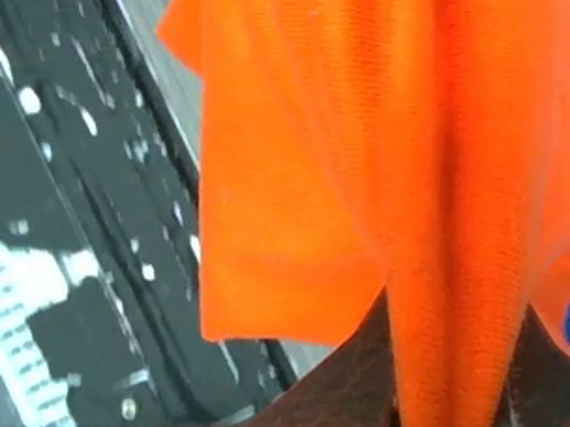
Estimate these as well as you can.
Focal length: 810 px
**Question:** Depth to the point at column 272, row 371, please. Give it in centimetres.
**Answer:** Roughly 46.0 cm.

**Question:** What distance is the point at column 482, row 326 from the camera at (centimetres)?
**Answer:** Roughly 9.1 cm.

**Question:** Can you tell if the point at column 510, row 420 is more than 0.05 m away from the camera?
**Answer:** Yes.

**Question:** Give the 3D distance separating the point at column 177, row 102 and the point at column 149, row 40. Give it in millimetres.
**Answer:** Roughly 38 mm.

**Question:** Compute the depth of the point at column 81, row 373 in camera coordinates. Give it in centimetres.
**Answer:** Roughly 47.2 cm.

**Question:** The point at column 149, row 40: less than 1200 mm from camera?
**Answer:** Yes.

